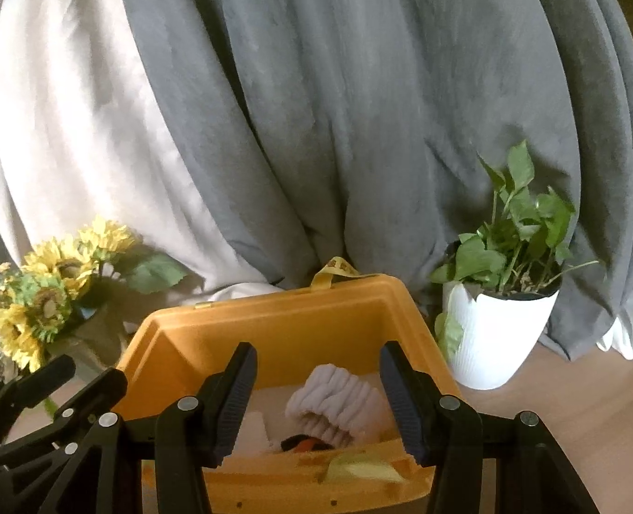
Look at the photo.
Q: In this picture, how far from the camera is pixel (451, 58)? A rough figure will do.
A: 0.25 m
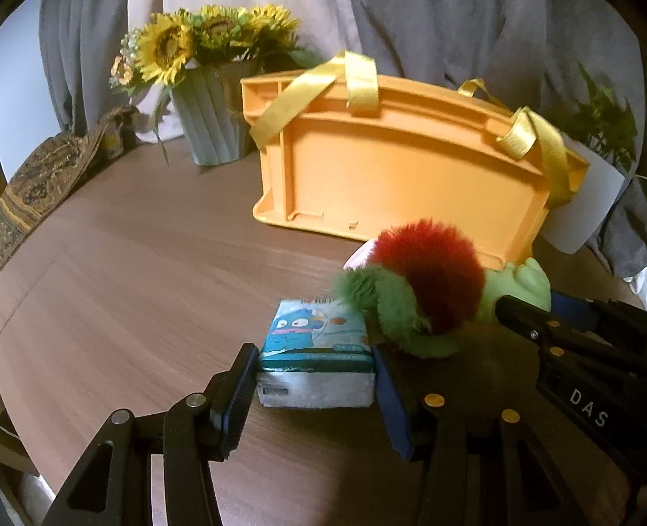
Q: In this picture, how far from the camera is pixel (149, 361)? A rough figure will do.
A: 0.15 m
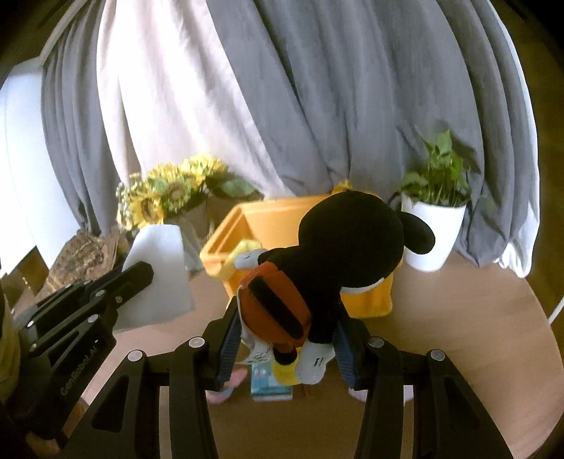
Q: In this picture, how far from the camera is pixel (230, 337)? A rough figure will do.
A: 0.08 m
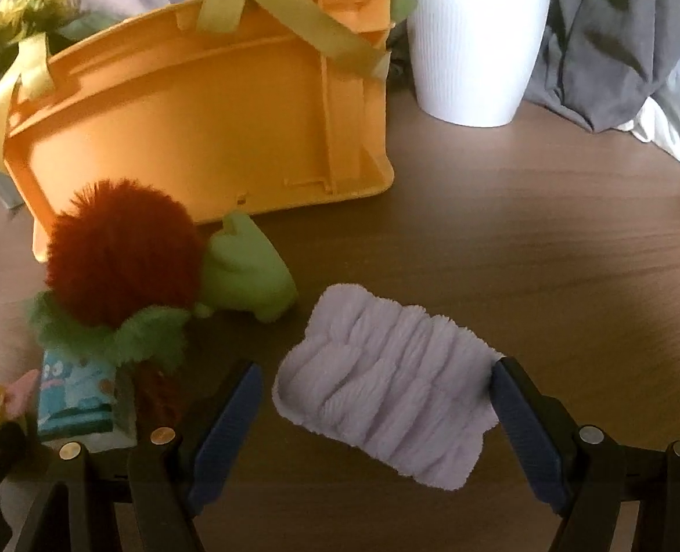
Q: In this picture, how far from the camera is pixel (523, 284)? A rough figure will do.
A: 0.18 m
